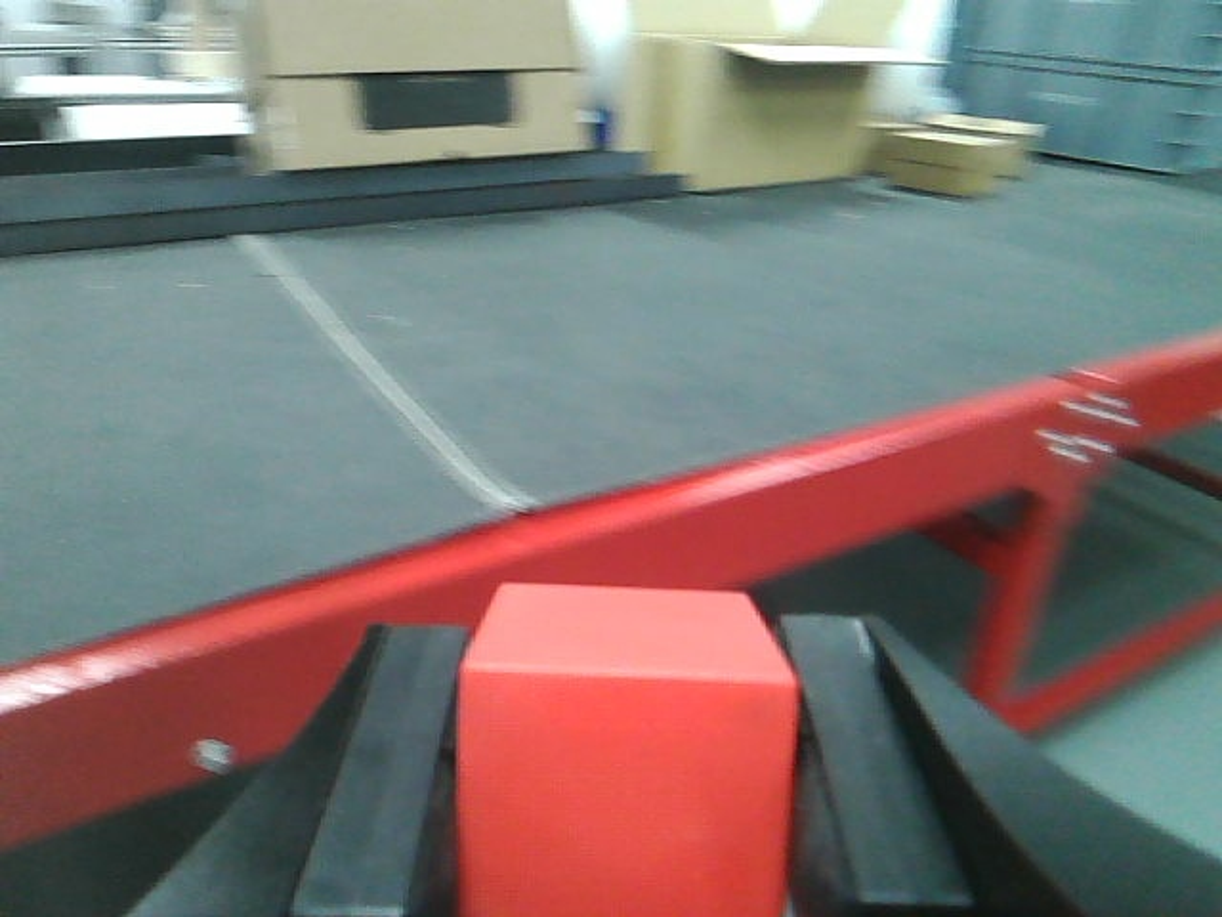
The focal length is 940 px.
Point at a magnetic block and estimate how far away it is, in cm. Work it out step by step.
Position in the image: (629, 747)
Edge pixels: (458, 750), (796, 757)
Apparent size = √((796 - 458)² + (757 - 750)²) = 338 px
Real size ≈ 3.4 cm
Distance = focal length × real size / apparent size = 940 × 3.4 / 338 = 9.5 cm
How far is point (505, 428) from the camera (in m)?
0.823
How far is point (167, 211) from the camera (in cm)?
128.3
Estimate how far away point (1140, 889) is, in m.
0.066
